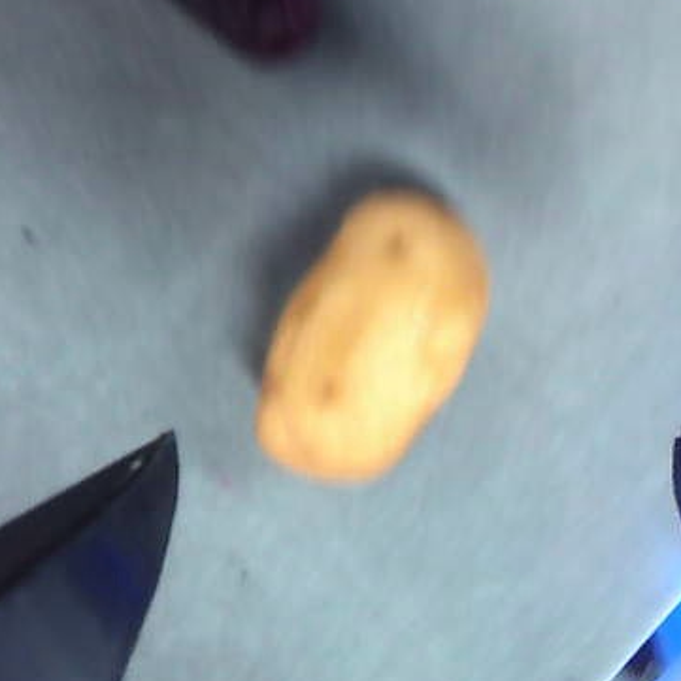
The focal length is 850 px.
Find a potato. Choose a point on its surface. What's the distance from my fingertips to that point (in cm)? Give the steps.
Where the fingertips would meet: at (426, 459), depth ≈ 13.3 cm
Potato: at (372, 334), depth ≈ 24.5 cm
Ahead = object depth − fingertip depth = 24.5 − 13.3 = 11.2 cm
Right of the fingertips ≈ -1.6 cm
Down from the fingertips ≈ -1.3 cm
Distance = √(ahead² + right² + down²) = √(11.2² + (-1.6)² + (-1.3)²) = 11.4 cm
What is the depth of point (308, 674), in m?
0.30
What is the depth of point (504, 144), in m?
0.29
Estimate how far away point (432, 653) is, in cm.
30.2
